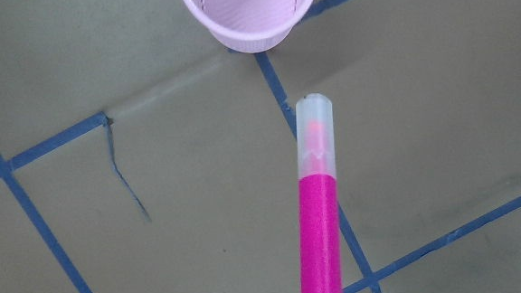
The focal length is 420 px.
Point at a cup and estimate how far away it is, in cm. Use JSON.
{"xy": [250, 6], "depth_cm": 34.6}
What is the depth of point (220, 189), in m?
0.379
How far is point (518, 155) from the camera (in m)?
0.399
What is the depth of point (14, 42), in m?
0.341
